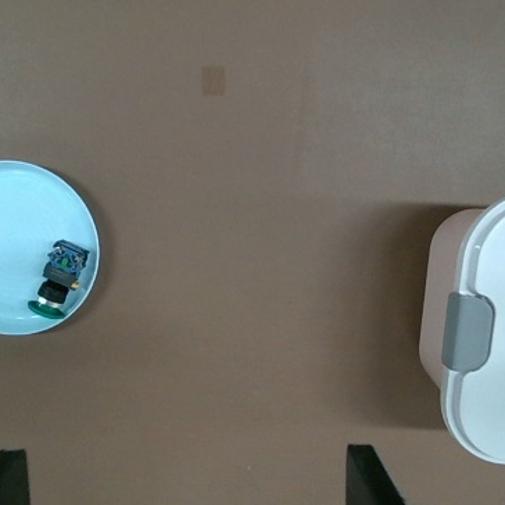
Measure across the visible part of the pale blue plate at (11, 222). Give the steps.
Actual size ≈ 18.3 cm
Edge pixels: (11, 161), (11, 333)
Size in the image = 333 − 161 = 172 px
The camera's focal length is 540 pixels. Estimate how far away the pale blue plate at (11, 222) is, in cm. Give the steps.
Depth = focal length × actual size ÷ size in the image = 540 × 18.3 ÷ 172 = 57.5 cm
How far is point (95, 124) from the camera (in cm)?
56.2
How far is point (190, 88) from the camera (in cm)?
55.8
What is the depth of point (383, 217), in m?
0.58
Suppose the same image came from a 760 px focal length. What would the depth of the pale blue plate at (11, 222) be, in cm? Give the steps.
Depth = focal length × actual size ÷ size in the image = 760 × 18.3 ÷ 172 = 80.9 cm
